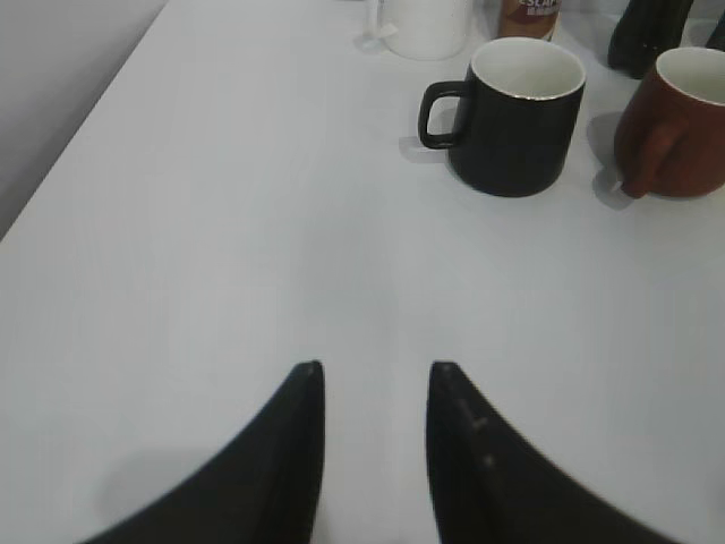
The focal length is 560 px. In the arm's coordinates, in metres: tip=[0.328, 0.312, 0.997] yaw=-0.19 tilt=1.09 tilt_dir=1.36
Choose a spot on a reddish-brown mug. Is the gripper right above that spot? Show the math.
Reddish-brown mug: pixel (671, 130)
Where the gripper would land: below the image
Error right in the image: about 0.209 m
Error up in the image: about 0.262 m
Image right, in the arm's axes = (cos(yaw), sin(yaw)) = (cos(-0.19), sin(-0.19)) = (0.982, -0.189)
Image up, in the arm's axes = (-sin(yaw), cos(yaw)) = (0.189, 0.982)
Move = error right * image right + error up * image up = 0.209 * (0.982, -0.189) + 0.262 * (0.189, 0.982) = (0.255, 0.218) m
Target = tip + move = (0.328, 0.312) + (0.255, 0.218) = (0.583, 0.530) m
Length of the move = sqrt(0.255^2 + 0.218^2) = 0.335 m
Lined up (within 0.02 m)? 0.335 >= 0.02, so no
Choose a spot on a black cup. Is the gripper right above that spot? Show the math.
Black cup: pixel (512, 150)
Where the gripper would land: below the image
Error right in the image: about 0.107 m
Error up in the image: about 0.263 m
Image right, in the arm's axes = (cos(yaw), sin(yaw)) = (cos(-0.19), sin(-0.19)) = (0.982, -0.189)
Image up, in the arm's axes = (-sin(yaw), cos(yaw)) = (0.189, 0.982)
Move = error right * image right + error up * image up = 0.107 * (0.982, -0.189) + 0.263 * (0.189, 0.982) = (0.155, 0.238) m
Target = tip + move = (0.328, 0.312) + (0.155, 0.238) = (0.483, 0.550) m
Length of the move = sqrt(0.155^2 + 0.238^2) = 0.284 m
Lined up (within 0.02 m)? 0.284 >= 0.02, so no
